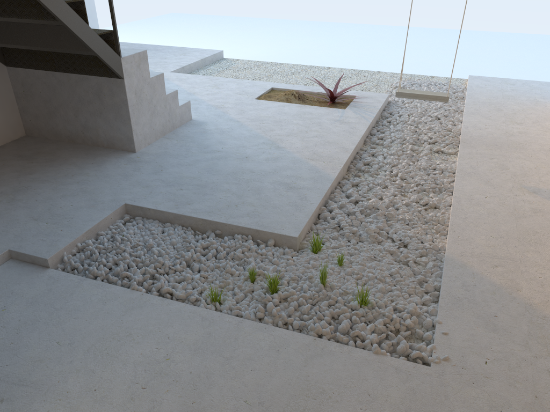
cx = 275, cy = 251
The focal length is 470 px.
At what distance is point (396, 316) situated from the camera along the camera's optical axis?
2246mm

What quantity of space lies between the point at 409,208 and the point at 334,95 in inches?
91.4

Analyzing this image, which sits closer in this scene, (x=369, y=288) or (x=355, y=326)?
(x=355, y=326)

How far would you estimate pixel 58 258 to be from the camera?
2645mm

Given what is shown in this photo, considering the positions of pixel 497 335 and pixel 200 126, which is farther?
pixel 200 126

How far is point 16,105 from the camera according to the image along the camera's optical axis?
4049 millimetres

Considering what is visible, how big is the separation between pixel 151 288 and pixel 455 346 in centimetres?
153

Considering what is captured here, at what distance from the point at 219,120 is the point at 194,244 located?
2.16 m

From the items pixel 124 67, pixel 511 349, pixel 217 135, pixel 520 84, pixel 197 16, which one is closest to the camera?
pixel 511 349

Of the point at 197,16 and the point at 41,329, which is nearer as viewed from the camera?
the point at 41,329

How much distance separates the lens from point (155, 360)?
2.03 m

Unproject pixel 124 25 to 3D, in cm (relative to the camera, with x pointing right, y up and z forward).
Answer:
(-467, 699, 1469)

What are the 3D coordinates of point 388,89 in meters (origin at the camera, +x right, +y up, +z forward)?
(1.41, 1.99, 5.87)

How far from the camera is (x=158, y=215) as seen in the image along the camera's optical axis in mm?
3073

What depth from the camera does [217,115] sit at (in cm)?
472

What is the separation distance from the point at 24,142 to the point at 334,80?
4.03m

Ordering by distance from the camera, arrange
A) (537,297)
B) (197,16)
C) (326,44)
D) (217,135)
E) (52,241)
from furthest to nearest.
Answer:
(197,16) → (326,44) → (217,135) → (52,241) → (537,297)

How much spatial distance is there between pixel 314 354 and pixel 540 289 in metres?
1.30

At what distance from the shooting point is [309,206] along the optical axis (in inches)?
122

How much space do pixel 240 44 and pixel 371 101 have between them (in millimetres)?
8121

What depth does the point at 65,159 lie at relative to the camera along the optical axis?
3736mm

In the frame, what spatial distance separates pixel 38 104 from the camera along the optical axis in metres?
3.97

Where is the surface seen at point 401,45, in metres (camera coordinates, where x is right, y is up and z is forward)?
(3.23, 5.24, 12.11)
